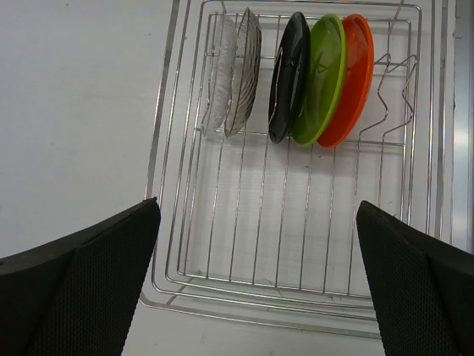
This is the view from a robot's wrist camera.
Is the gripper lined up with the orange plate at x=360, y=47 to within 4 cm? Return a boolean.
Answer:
False
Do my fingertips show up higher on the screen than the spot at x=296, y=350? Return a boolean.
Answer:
True
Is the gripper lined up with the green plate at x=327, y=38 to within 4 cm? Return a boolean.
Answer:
False
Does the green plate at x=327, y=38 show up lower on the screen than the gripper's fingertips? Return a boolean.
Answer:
False
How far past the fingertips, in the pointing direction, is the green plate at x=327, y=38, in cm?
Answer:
25.1 cm
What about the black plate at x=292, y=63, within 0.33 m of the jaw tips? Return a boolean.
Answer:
True
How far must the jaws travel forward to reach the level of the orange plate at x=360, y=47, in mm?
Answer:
220 mm
